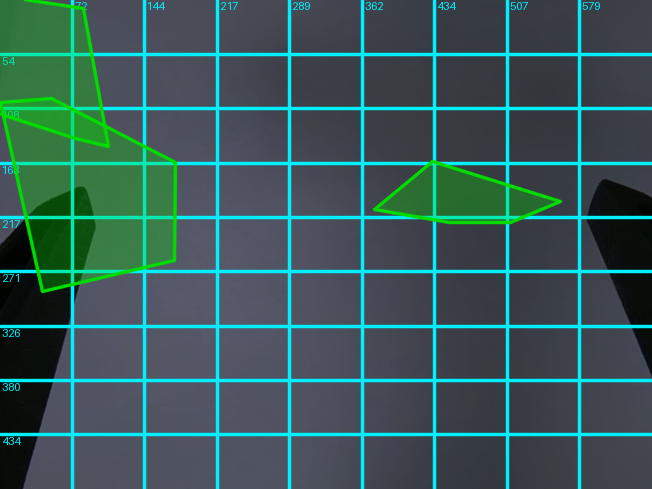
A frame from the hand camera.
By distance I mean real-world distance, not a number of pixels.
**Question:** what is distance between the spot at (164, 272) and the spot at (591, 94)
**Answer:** The distance is about 20.0 centimetres.

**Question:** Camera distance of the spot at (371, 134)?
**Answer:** Around 27.8 centimetres.

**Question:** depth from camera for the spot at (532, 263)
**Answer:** Roughly 29.2 centimetres.

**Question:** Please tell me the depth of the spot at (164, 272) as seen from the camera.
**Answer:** That's 28.5 centimetres.

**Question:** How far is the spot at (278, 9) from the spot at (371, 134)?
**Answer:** approx 6.5 centimetres

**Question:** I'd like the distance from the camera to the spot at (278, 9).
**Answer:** Estimated at 26.7 centimetres.

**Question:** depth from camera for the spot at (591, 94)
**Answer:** It's 28.0 centimetres away.

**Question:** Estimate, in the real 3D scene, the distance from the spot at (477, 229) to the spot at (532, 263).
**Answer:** About 2.9 centimetres.

